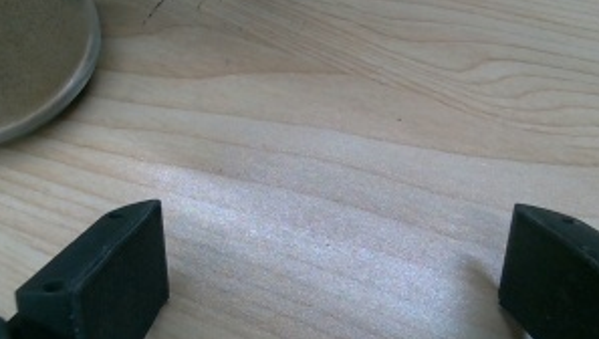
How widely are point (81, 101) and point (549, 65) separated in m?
0.192

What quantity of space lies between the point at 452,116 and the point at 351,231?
63 millimetres

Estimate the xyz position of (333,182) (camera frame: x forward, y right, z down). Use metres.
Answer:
(0.157, 0.012, 0.005)

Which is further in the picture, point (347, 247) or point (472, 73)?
point (472, 73)

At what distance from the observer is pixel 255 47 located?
19.1cm

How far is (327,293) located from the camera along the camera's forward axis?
0.450 feet

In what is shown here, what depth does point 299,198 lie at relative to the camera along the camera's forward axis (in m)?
0.154

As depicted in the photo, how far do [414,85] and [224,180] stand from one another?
85mm

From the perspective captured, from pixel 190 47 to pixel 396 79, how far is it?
3.47 inches

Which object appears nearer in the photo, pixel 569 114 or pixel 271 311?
pixel 271 311

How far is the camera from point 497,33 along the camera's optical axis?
192mm

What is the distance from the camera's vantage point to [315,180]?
157 millimetres

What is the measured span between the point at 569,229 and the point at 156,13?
0.610 ft

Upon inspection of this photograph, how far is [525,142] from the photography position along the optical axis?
0.538ft

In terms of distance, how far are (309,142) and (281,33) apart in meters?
0.058

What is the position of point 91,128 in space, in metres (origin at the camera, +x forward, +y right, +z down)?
(0.171, -0.081, -0.016)

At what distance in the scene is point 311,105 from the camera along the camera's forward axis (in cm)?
17.4

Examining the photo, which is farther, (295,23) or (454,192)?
(295,23)

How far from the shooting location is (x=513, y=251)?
3.89 inches

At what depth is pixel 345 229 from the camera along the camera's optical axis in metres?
0.148

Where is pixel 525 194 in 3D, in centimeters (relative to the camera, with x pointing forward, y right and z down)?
(15.3, 7.9, 0.9)
